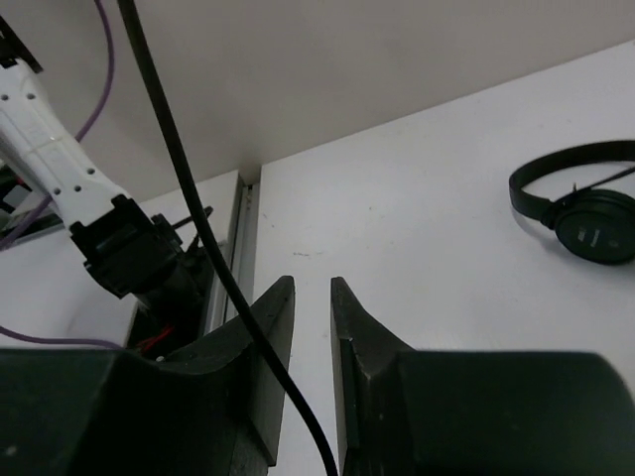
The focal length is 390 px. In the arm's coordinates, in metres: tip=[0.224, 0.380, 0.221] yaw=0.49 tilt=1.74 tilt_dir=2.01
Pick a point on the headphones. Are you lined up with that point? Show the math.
Headphones: pixel (591, 218)
Where the gripper would land if lowered vertically: (404, 474)
Gap right in the picture ≈ 0.190 m
Gap up in the picture ≈ 0.154 m
Picture right, in the arm's axes = (cos(yaw), sin(yaw)) = (cos(0.49), sin(0.49)) = (0.882, 0.471)
Picture up, in the arm's axes = (-sin(yaw), cos(yaw)) = (-0.471, 0.882)
Move = gap right * picture right + gap up * picture up = 0.190 * (0.882, 0.471) + 0.154 * (-0.471, 0.882) = (0.095, 0.225) m
Target = tip + move = (0.224, 0.380) + (0.095, 0.225) = (0.319, 0.605) m
Length of the move = sqrt(0.095^2 + 0.225^2) = 0.244 m
Lined up (within 0.02 m)? 0.244 >= 0.02, so no
